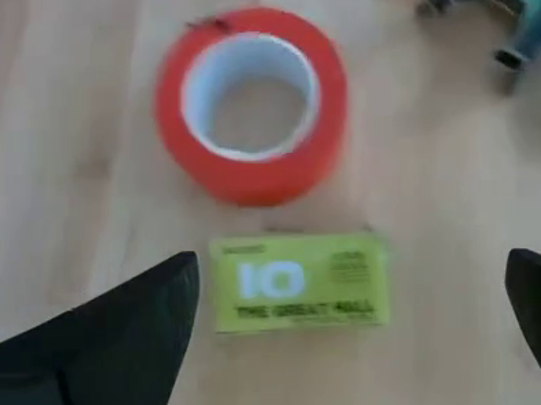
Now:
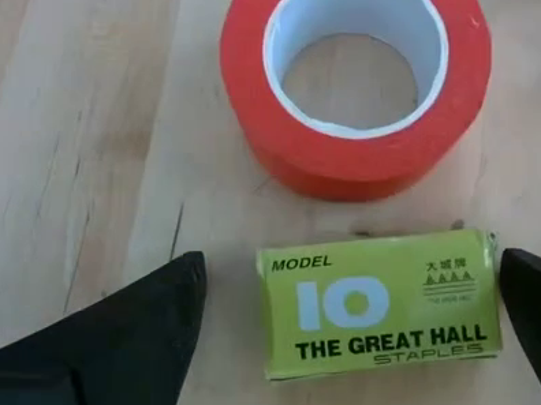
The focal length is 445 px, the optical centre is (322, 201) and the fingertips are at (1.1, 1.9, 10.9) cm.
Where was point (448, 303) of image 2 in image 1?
[348, 284]
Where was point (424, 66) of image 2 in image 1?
[309, 101]
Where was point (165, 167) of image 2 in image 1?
[124, 185]
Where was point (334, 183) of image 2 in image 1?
[241, 193]
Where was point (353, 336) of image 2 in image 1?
[278, 304]
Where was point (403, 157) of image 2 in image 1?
[290, 173]
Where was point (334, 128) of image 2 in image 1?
[235, 154]
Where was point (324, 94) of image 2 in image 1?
[234, 125]
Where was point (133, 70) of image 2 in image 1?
[97, 109]
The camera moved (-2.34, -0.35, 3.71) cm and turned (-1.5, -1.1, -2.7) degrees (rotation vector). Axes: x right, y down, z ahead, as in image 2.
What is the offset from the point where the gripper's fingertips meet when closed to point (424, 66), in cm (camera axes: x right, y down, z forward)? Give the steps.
Same point in image 1: (309, 101)
Lens distortion: small
Without the rotation = (309, 101) rotated by (1.5, 1.1, 2.7) degrees = (323, 88)
Shift in x = 323 - 424 = -101 px
Pixels from centre = 323 - 322 = 1 px
Depth = (focal length * move right - pixels from centre * move ahead) / shift = (445 * (-2.34) - 1 * 3.71) / (-101) = (-1041.3 - 3.71) / (-101) = -1045.01 / (-101) = 10.3 cm
Right of the camera = (x - centre x) * depth / focal length = (424 - 322) * 10.3 / 445 = 2.4 cm
Down from the camera = (y - centre y) * depth / focal length = (66 - 201) * 10.3 / 445 = -3.1 cm
From the fingertips = (right, down, depth) - fingertips = (2.4, -3.1, 10.3) - (1.1, 1.9, 10.9) = (1.3, -5.0, -0.6) cm
If I closed now, would that point be between the fingertips? no
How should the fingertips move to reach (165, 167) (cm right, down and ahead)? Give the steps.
Same point in image 1: (124, 185)
Lens distortion: small
Without the rotation = (124, 185) rotated by (1.5, 1.1, 2.7) degrees = (135, 164)
Shift in x = 135 - 165 = -30 px
Pixels from centre = 135 - 322 = -187 px
Depth = (focal length * move right - pixels from centre * move ahead) / shift = (445 * (-2.34) - (-187) * 3.71) / (-30) = (-1041.3 - (-693.77)) / (-30) = -347.53 / (-30) = 11.6 cm
Right of the camera = (x - centre x) * depth / focal length = (165 - 322) * 11.6 / 445 = -4.1 cm
Down from the camera = (y - centre y) * depth / focal length = (167 - 201) * 11.6 / 445 = -0.9 cm
From the fingertips = (right, down, depth) - fingertips = (-4.1, -0.9, 11.6) - (1.1, 1.9, 10.9) = (-5.2, -2.8, 0.7) cm
If I closed now, would that point be between the fingertips? no
